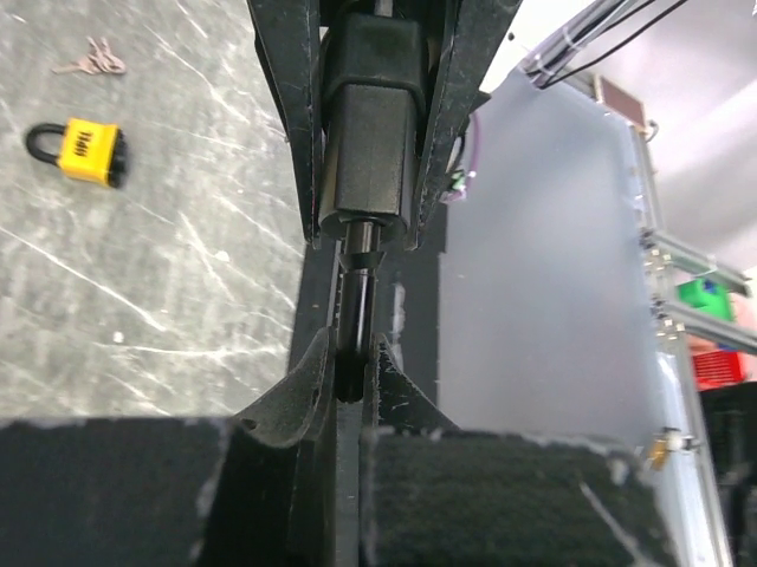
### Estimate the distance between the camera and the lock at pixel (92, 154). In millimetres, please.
356 mm

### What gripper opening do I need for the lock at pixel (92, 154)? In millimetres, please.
46 mm

